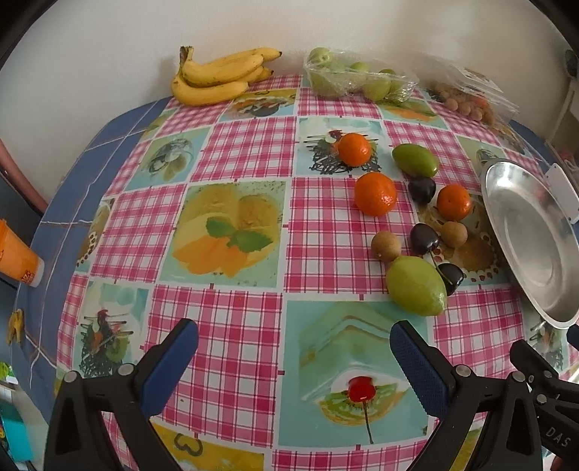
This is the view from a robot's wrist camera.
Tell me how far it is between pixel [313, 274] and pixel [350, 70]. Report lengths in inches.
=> 12.2
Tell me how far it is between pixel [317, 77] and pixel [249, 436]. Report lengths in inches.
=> 17.2
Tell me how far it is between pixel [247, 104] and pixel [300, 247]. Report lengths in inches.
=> 11.6
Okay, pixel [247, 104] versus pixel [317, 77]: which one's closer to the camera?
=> pixel [317, 77]
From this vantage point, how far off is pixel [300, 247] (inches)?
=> 7.9
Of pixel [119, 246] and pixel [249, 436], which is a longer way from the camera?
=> pixel [119, 246]
